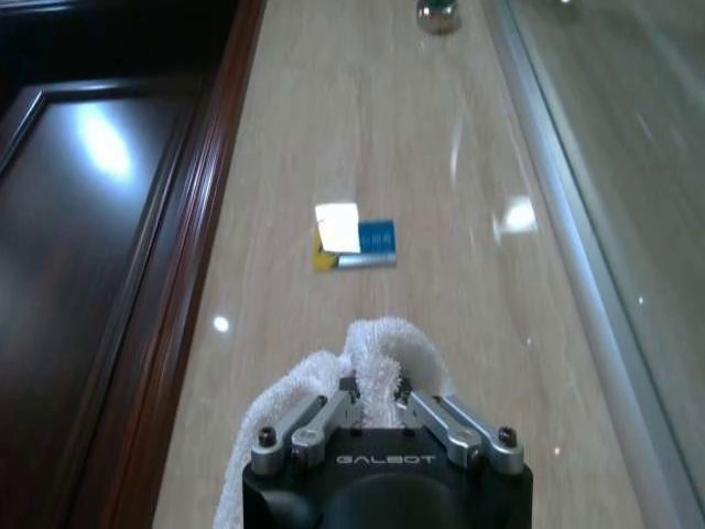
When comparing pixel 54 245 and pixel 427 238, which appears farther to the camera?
pixel 54 245

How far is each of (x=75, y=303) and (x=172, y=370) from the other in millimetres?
357

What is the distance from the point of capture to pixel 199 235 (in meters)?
0.53

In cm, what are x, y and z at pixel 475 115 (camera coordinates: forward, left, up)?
(63.1, -20.9, 20.8)

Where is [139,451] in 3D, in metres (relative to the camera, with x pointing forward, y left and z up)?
(0.403, 0.249, -0.153)

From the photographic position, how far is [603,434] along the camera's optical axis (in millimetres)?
383

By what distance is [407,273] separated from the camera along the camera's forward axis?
0.50 meters

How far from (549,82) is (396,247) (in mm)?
296

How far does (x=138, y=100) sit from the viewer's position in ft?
2.77

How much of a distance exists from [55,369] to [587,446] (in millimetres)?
783

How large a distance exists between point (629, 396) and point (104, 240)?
872mm

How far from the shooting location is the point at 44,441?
0.54 metres

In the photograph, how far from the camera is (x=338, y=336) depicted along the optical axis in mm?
465

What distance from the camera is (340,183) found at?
587mm

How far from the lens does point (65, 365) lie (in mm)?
596

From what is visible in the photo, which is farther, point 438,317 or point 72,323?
point 72,323

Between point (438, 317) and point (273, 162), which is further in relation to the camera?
point (273, 162)
